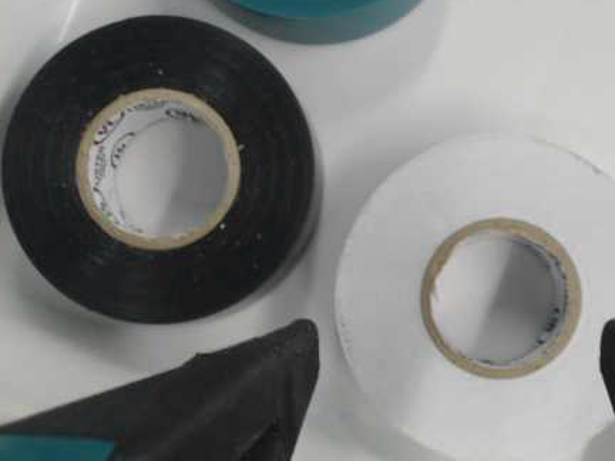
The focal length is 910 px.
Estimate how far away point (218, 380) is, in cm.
12.6
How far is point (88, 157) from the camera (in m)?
0.206
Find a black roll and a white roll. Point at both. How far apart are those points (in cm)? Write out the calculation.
Black roll: at (133, 70), depth ≈ 20.5 cm
White roll: at (508, 212), depth ≈ 20.7 cm
Gap in the image plane ≈ 9.1 cm
Depth gap = 20.7 - 20.5 = 0.2 cm
Straight-line distance = √(gap in the image plane² + depth gap²) = √(9.1² + 0.2²) = 9.1 cm
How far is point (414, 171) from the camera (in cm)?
20.6
